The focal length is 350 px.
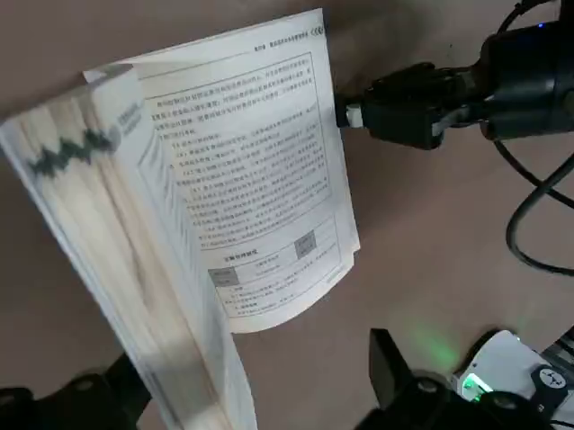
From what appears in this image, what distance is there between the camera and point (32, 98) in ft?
0.66

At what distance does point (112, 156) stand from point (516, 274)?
2.415 ft

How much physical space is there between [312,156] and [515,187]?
1.293 feet

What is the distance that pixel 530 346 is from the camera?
0.85m

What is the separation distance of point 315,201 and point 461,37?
231 millimetres

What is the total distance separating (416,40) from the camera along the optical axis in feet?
1.06

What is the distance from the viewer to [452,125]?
226 mm

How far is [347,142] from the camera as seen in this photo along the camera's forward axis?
32.5cm

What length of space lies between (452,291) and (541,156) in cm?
24.2

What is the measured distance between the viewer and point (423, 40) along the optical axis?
0.33 metres

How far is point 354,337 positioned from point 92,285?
40.4 centimetres

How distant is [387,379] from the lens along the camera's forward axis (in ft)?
0.36

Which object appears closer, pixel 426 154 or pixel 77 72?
pixel 77 72

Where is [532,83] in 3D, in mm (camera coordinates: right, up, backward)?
(152, 82, -215)

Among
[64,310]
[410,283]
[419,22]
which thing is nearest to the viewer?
[64,310]

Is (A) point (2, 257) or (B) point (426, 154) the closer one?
(A) point (2, 257)

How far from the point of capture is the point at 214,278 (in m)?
0.28

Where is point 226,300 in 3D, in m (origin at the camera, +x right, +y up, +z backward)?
(-0.050, -0.071, -0.288)

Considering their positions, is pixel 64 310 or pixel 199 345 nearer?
pixel 199 345

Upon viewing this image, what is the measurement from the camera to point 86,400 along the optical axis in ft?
0.29

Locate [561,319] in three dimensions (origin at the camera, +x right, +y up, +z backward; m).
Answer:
(0.717, -0.274, -0.896)

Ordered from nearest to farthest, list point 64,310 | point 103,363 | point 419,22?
1. point 64,310
2. point 103,363
3. point 419,22
